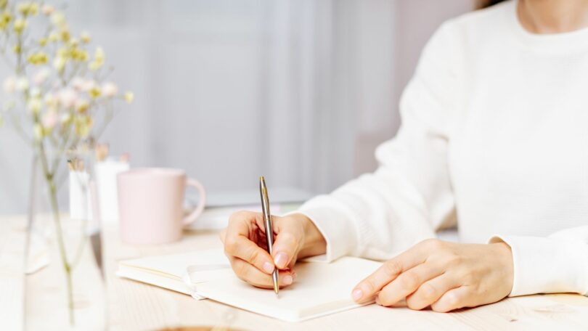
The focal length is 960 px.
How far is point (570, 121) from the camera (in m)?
1.29
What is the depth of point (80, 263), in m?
0.80
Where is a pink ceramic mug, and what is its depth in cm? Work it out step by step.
Location: (154, 205)
Edges: (120, 226), (195, 180)
Apparent size = sqrt((195 - 120)^2 + (226 - 180)^2) = 88 px
True size: about 11.8 cm
Distance from the camera = focal length * true size / apparent size = 960 * 11.8 / 88 = 128.7 cm
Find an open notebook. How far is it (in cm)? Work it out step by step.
Location: (237, 293)
Edges: (117, 271), (350, 291)
Apparent size = sqrt((350 - 117)^2 + (291 - 271)^2) = 234 px
True size: about 24.9 cm
Distance from the camera = focal length * true size / apparent size = 960 * 24.9 / 234 = 102.2 cm
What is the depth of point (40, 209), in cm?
79.1
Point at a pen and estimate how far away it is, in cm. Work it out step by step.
Location: (268, 226)
Edges: (262, 176), (276, 296)
Apparent size = sqrt((276 - 262)^2 + (296 - 176)^2) = 121 px
True size: about 13.1 cm
Distance from the camera = focal length * true size / apparent size = 960 * 13.1 / 121 = 103.9 cm
